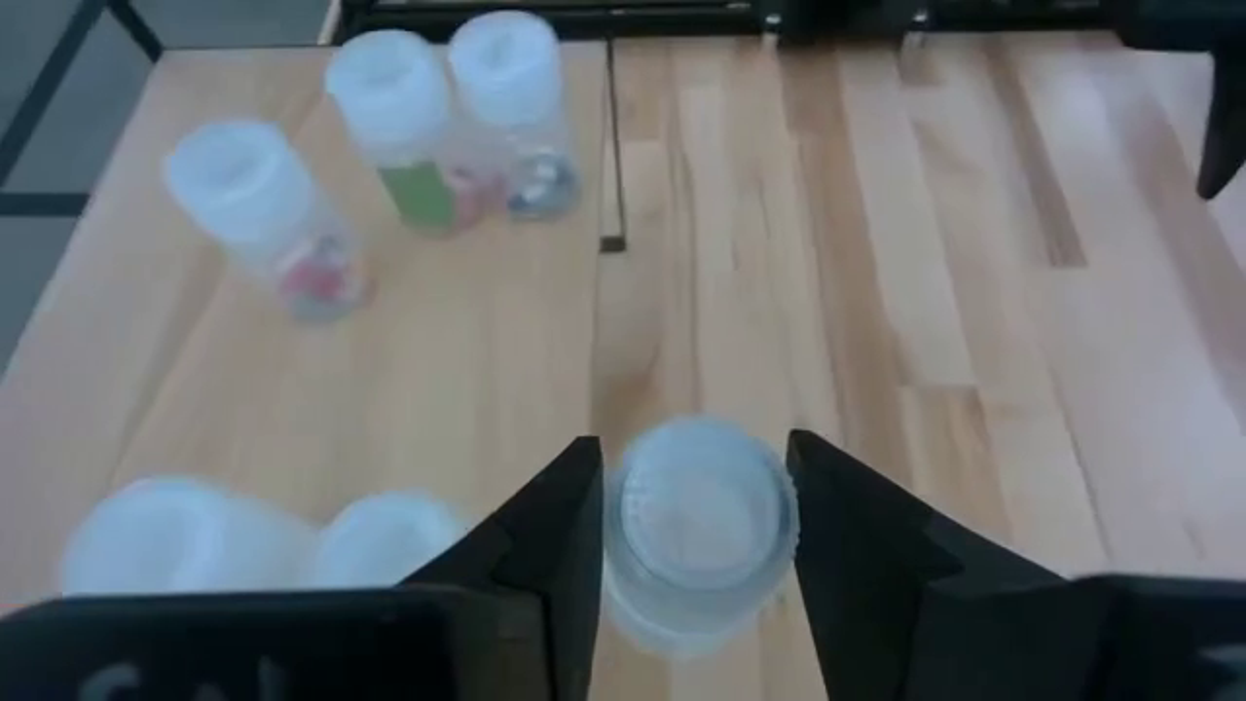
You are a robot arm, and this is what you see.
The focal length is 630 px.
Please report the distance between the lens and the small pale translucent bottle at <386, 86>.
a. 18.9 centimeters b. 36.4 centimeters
a
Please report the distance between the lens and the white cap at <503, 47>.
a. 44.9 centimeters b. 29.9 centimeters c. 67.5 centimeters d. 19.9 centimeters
d
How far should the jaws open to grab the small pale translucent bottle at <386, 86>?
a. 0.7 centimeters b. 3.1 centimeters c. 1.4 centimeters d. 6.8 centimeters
b
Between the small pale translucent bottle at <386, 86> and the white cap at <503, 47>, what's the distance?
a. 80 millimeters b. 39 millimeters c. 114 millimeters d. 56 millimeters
b
